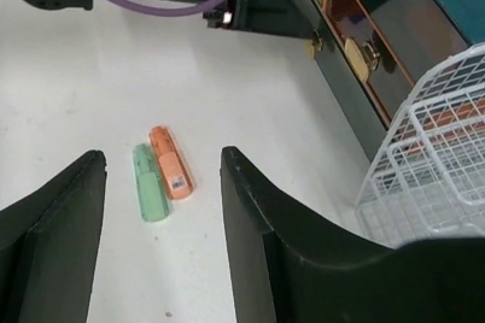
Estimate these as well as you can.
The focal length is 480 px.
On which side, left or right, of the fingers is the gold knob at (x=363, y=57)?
Right
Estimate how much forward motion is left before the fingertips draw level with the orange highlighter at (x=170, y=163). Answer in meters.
0.182 meters
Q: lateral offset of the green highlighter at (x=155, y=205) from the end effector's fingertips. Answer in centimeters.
1.9 centimeters to the left
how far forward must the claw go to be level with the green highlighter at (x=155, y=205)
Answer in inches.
5.5 inches
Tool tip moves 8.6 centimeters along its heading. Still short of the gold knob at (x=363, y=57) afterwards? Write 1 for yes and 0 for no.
1
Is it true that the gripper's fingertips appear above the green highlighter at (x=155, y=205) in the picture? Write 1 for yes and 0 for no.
1
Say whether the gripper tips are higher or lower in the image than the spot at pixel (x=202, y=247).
Higher
